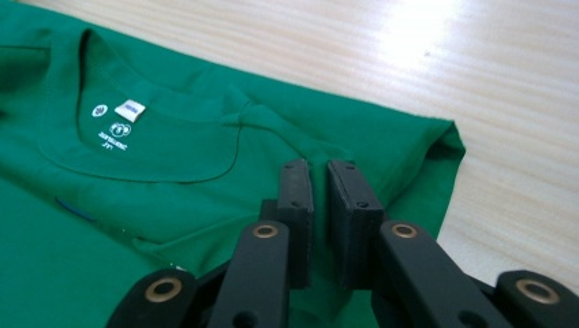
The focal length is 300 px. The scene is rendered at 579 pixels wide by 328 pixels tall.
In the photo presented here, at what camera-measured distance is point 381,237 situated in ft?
0.221

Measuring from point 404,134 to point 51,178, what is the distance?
7.17 inches

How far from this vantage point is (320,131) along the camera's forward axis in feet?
0.531

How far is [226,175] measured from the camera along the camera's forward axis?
13.8 cm

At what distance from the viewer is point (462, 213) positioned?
0.141 m

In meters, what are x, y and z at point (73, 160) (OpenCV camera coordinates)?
(-0.119, -0.002, 0.162)

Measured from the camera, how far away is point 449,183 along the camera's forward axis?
0.145 meters

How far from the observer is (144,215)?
5.01 inches

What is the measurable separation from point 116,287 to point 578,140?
0.767 feet

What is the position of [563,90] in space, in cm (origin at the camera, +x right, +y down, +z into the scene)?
(15.9, -4.2, 17.1)

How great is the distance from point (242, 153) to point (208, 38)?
128 mm

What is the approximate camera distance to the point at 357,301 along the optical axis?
0.095m

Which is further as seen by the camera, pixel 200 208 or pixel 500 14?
pixel 500 14

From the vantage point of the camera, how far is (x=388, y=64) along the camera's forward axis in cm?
19.4

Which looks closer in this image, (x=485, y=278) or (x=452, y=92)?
(x=485, y=278)

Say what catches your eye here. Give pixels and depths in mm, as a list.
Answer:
- label (130,108): 177 mm
- shirt (171,205): 128 mm

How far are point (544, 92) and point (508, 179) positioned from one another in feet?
0.221

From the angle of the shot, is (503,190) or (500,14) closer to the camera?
(503,190)
